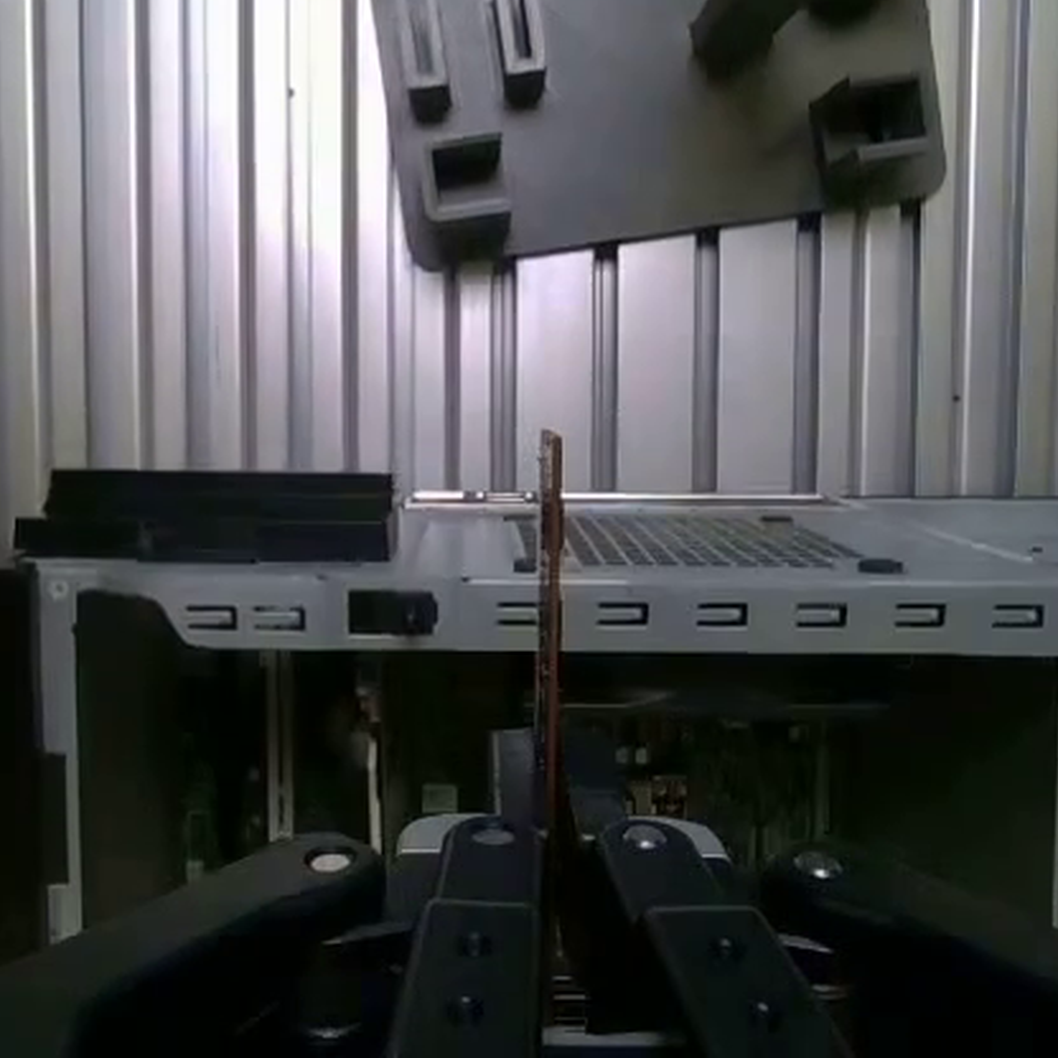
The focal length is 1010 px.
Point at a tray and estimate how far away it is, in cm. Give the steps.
Pixel: (665, 67)
Edge pixels: (380, 53), (932, 53)
Apparent size = 932 - 380 = 552 px
True size ~ 20.7 cm
Depth = focal length * true size / apparent size = 1010 * 20.7 / 552 = 37.9 cm
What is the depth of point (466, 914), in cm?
9.8
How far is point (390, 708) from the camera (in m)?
0.34
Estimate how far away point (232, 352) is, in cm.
38.6
